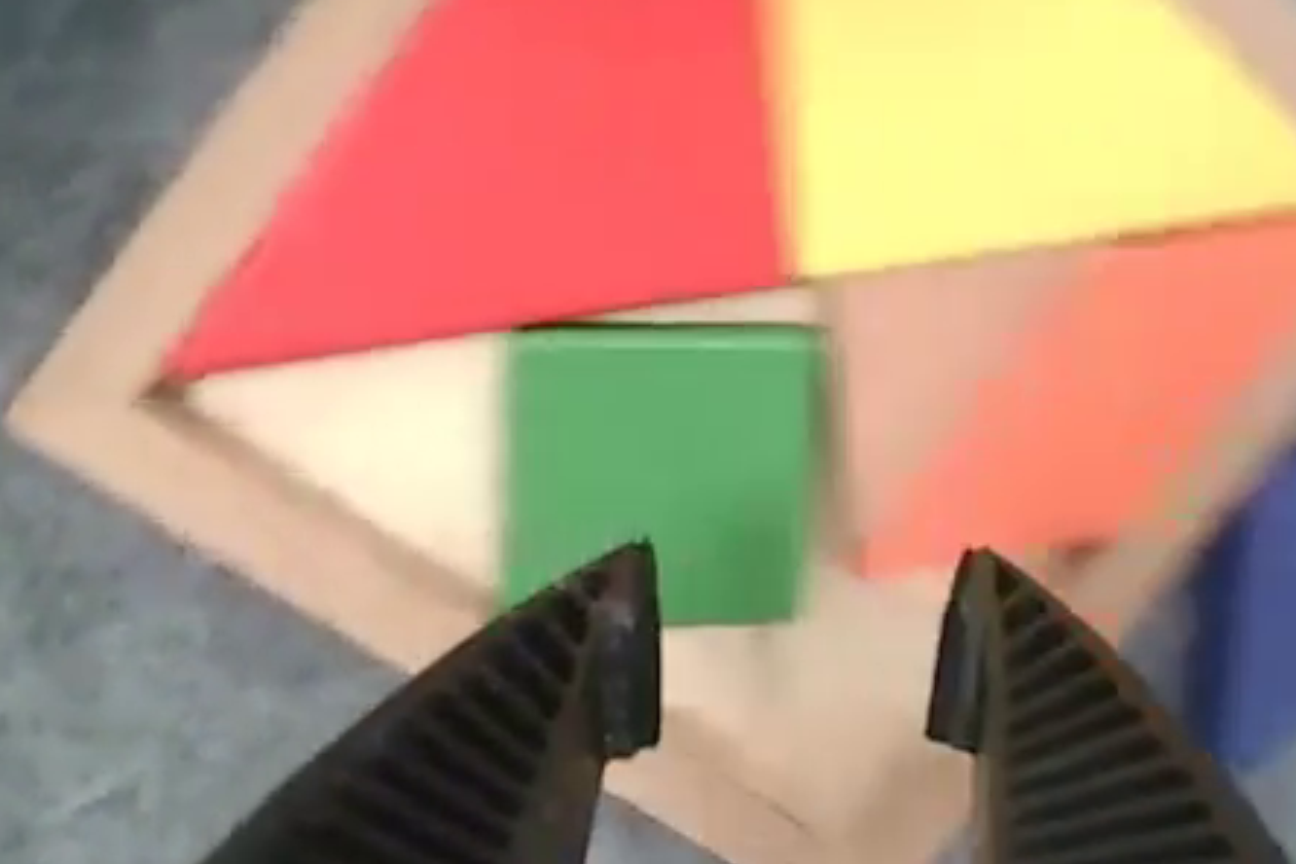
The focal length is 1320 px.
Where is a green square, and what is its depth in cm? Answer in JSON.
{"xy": [664, 471], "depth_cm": 15.3}
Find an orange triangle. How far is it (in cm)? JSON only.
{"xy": [1096, 395], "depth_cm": 16.1}
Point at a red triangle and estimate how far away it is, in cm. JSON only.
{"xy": [544, 150], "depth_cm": 14.3}
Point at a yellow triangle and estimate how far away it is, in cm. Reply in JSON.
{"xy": [1008, 62], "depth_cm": 15.0}
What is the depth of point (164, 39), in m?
0.14
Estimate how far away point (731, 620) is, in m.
0.16
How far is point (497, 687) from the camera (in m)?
0.10
